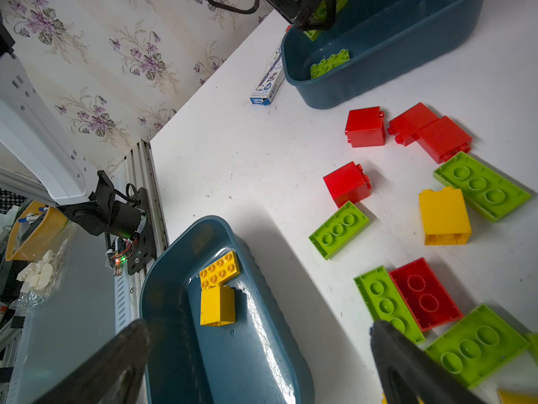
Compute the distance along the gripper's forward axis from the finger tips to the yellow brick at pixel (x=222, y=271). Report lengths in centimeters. 18.7 centimeters
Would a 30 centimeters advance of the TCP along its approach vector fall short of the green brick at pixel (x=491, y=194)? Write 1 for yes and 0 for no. 0
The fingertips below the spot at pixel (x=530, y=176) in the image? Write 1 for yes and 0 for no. 1
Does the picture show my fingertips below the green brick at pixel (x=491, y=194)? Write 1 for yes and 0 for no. 1
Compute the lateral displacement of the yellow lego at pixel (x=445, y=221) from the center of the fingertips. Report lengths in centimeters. Right: 16.5 centimeters
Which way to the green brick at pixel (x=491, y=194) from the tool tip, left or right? Right
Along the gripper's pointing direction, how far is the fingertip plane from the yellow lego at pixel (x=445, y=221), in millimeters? 107 millimeters
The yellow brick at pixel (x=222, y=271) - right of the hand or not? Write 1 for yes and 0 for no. 0
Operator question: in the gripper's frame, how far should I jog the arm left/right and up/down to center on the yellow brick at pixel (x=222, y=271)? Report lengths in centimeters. Left: 4.6 centimeters, then down: 14.3 centimeters
